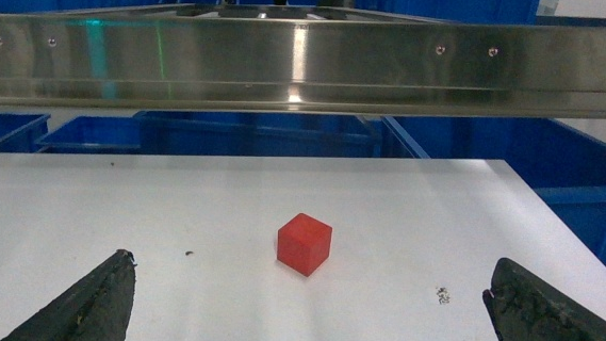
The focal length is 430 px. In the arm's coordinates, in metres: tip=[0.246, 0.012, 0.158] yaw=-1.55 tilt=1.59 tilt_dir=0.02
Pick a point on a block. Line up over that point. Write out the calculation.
Block: at (304, 243)
Spot straight below the gripper: below the picture
Offset right in the picture: about 0.017 m
Offset up in the picture: about 0.208 m
Picture right, in the arm's axes = (cos(yaw), sin(yaw)) = (cos(-1.55), sin(-1.55)) = (0.021, -1.000)
Picture up, in the arm's axes = (-sin(yaw), cos(yaw)) = (1.000, 0.021)
Move = offset right * picture right + offset up * picture up = 0.017 * (0.021, -1.000) + 0.208 * (1.000, 0.021) = (0.208, -0.013) m
New position = tip + move = (0.246, 0.012) + (0.208, -0.013) = (0.454, -0.001) m
Distance to move = sqrt(0.208^2 + (-0.013)^2) = 0.208 m
Lined up to begin with (within 0.02 m)? 0.208 >= 0.02, so no
